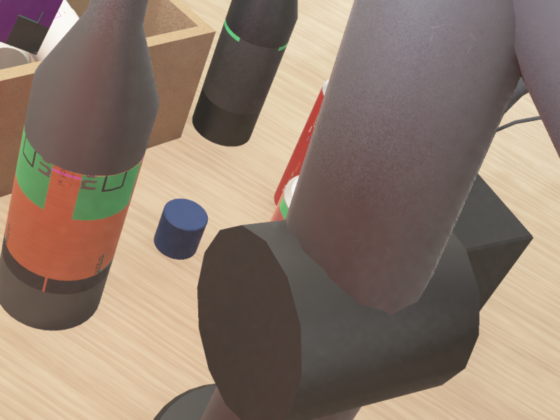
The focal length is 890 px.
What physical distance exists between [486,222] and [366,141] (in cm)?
37.2

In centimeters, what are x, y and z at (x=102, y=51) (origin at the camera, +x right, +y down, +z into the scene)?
(-9.9, -8.8, 49.5)

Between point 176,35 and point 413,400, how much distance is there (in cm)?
35.1

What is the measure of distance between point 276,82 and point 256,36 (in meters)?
0.19

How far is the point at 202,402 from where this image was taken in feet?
1.91

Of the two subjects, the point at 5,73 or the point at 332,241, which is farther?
the point at 5,73

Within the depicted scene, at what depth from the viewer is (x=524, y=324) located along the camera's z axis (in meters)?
0.80

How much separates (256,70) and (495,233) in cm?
25.4

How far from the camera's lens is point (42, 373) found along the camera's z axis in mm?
600

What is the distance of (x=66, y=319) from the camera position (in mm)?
624

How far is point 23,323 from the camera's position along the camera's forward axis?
623 mm

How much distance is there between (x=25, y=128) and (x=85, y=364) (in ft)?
0.58

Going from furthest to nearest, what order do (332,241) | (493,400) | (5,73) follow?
(493,400) → (5,73) → (332,241)

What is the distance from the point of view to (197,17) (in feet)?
2.51

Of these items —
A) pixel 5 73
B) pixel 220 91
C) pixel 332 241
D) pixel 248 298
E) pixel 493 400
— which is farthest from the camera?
pixel 220 91

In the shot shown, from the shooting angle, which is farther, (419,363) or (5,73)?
(5,73)

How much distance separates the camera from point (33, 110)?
0.52m

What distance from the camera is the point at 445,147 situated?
36.6 cm

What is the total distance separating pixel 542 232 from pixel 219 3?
17.66 inches

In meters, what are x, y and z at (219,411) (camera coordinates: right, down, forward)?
(-0.034, 0.114, 0.499)

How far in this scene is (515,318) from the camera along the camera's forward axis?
2.642 feet

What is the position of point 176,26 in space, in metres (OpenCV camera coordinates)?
(-0.091, -0.160, 0.775)

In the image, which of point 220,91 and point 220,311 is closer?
point 220,311
